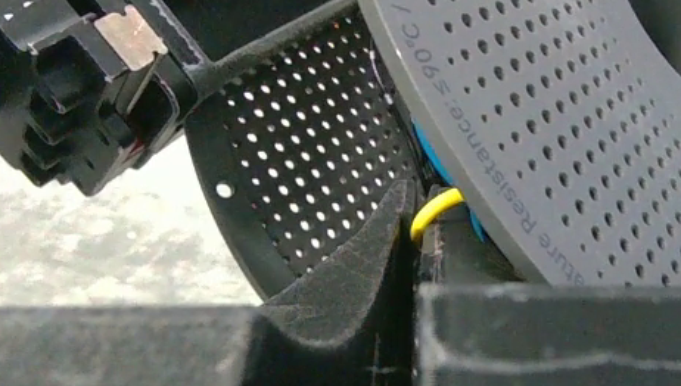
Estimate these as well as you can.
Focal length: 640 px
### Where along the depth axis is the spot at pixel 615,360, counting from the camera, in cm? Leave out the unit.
3.1

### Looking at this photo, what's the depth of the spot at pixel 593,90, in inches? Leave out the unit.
4.2

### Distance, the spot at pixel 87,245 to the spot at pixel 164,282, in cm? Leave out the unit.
5.3

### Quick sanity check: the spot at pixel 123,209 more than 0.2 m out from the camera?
yes

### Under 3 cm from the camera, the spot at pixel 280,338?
no

